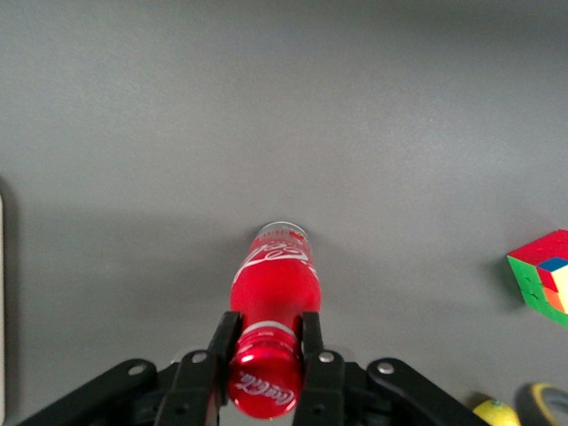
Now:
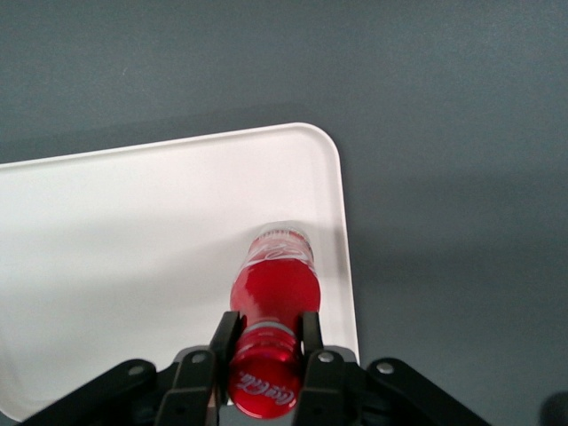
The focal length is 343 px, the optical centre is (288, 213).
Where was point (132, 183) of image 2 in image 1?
out of view
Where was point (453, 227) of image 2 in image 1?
[117, 302]
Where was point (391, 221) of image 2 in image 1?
[55, 283]
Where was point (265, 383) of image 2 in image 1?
moved
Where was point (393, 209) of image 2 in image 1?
[58, 272]
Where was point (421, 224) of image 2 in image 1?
[85, 292]
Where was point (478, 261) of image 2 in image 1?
[141, 341]
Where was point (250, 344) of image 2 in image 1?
moved
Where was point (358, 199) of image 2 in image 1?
[23, 254]
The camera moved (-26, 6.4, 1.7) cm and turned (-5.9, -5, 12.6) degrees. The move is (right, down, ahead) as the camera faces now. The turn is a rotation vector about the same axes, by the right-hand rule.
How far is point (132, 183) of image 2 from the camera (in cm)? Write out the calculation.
Same point in image 1: out of view, so can't triangulate
Depth by eye: about 30.5 cm
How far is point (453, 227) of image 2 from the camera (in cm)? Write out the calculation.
Same point in image 1: (117, 302)
Lens distortion: small
Without the rotation = (117, 302) rotated by (5.9, 5, -12.6) degrees = (174, 293)
Parallax in x = 174 - 453 = -279 px
Pixels from centre = 174 - 288 = -114 px
Depth = (focal length * move right - pixels from centre * move ahead) / parallax = (343 * (-26) - (-114) * 1.7) / (-279) = (-8918 - (-193.8)) / (-279) = -8724.2 / (-279) = 31.3 cm
